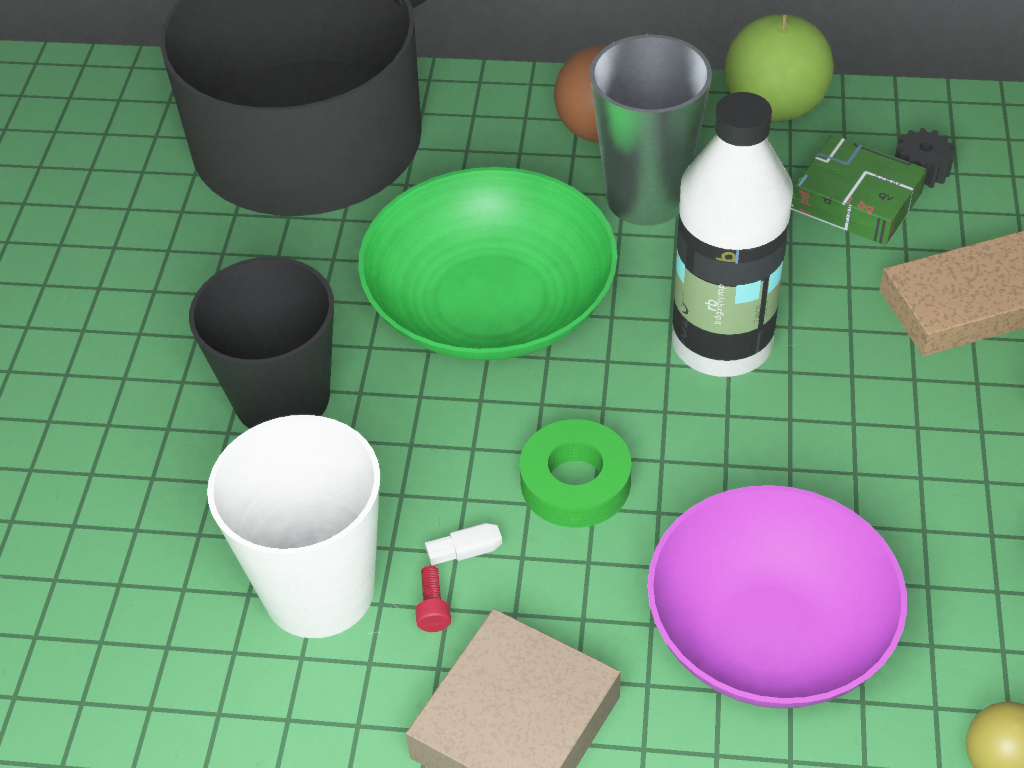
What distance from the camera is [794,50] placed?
1093mm

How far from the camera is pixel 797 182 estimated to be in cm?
107.0

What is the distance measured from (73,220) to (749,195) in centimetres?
48.3

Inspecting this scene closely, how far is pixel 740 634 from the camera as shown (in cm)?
87.2

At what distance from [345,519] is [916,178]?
1.479 feet

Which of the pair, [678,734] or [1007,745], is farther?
[678,734]

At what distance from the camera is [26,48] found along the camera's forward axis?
122.9 cm

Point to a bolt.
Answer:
(432, 604)

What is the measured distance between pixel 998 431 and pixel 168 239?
552mm

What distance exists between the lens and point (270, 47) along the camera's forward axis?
1.19 meters

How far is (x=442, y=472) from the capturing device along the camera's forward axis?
955mm

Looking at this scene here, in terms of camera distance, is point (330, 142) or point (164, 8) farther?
point (164, 8)

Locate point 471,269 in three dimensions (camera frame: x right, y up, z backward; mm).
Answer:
(-26, 75, -1056)

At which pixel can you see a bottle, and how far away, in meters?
[731, 243], 0.906 meters

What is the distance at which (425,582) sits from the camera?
890mm

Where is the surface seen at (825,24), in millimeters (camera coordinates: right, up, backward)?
(284, 325, -1460)

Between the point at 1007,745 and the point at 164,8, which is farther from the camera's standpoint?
the point at 164,8

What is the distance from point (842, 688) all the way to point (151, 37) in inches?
40.65

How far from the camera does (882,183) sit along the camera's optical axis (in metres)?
1.07
